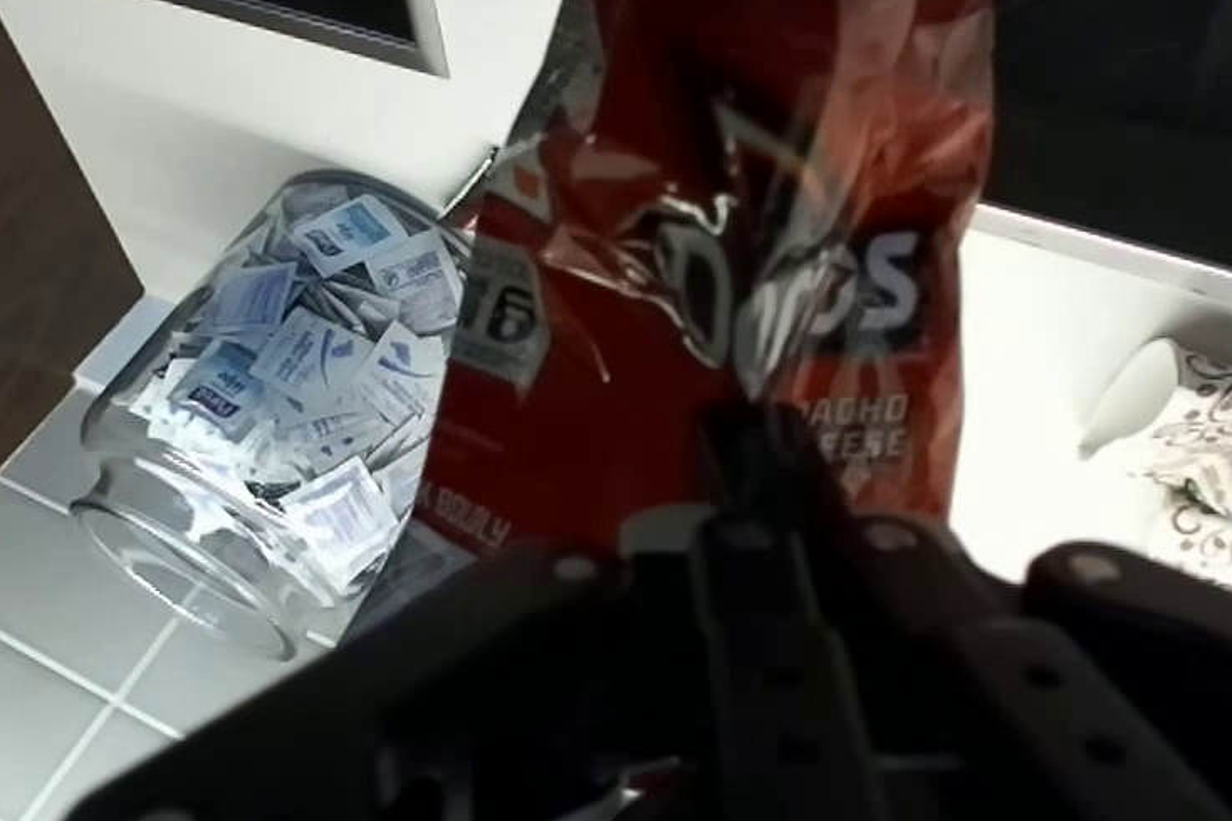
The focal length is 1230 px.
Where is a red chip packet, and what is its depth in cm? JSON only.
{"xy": [736, 183], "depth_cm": 15.4}
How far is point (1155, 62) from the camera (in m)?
0.455
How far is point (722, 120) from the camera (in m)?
0.153
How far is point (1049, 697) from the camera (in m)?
0.094
